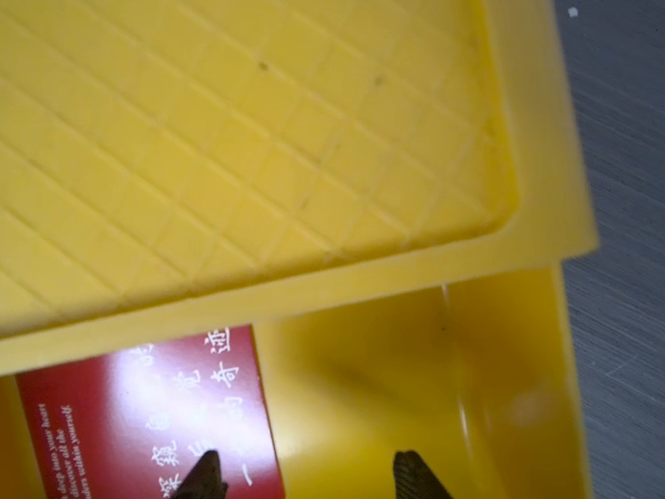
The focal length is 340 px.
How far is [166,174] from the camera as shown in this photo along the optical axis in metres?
0.07

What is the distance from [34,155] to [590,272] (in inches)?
13.18

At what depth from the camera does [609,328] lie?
10.68 inches

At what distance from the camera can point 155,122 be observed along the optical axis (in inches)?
2.91

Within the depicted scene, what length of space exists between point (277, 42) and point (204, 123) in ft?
0.07

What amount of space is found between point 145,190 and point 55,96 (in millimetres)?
29

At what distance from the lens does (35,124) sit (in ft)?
0.25

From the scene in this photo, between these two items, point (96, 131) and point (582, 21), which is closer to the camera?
point (96, 131)

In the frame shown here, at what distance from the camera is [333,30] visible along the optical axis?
0.238 ft

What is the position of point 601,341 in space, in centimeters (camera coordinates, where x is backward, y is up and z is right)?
(-27.1, -6.8, 20.9)

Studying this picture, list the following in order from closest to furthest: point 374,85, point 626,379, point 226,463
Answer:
point 374,85
point 226,463
point 626,379

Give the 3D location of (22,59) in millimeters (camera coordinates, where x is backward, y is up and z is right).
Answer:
(-76, 40, -70)

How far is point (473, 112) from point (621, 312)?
28.9 cm

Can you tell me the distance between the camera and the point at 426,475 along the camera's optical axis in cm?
7.5

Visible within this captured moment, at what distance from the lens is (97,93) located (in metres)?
0.07

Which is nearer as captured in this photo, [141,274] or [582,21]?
[141,274]

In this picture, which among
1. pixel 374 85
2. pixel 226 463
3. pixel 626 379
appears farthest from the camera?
pixel 626 379

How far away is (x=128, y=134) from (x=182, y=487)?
0.238 feet

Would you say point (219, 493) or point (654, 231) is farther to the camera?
point (654, 231)

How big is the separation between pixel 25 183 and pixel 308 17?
7.1 cm

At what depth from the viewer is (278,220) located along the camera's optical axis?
0.233 feet

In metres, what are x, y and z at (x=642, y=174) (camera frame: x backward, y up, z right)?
(-0.277, 0.053, 0.237)

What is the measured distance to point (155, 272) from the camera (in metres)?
0.07
